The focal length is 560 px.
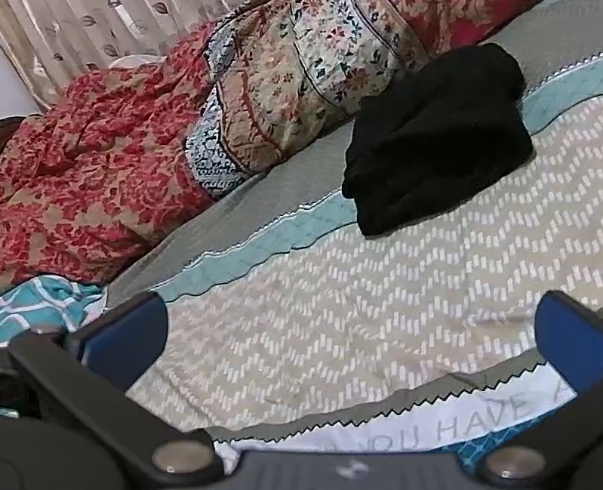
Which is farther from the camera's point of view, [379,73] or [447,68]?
[379,73]

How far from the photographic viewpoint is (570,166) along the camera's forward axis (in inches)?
17.48

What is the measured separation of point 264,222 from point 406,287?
1.094ft

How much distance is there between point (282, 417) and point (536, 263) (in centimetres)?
23.9

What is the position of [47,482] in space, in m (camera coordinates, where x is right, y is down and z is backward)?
(-0.028, 0.027, -0.054)

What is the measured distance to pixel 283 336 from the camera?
559 millimetres

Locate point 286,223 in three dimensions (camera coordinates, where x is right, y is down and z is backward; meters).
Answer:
(-0.020, -0.029, -0.742)

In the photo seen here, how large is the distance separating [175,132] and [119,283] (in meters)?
0.319

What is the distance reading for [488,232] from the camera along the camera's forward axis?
18.61 inches

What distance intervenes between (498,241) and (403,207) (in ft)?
0.419

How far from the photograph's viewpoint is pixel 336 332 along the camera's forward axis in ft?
1.672

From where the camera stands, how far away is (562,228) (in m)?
0.405

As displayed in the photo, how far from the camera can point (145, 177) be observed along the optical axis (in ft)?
3.248

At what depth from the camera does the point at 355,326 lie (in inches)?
19.69

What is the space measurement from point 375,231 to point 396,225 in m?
0.023

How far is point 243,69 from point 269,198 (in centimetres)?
30.8

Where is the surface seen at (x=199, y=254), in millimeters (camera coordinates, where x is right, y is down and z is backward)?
(-154, 17, -849)

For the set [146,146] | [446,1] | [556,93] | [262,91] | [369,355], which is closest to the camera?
[369,355]

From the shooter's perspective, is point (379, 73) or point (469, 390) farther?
point (379, 73)

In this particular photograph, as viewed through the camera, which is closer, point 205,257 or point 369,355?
point 369,355

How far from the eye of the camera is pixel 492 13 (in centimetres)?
73.6

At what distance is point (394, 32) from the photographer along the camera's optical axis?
0.768m

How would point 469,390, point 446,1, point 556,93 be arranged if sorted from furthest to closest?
1. point 446,1
2. point 556,93
3. point 469,390
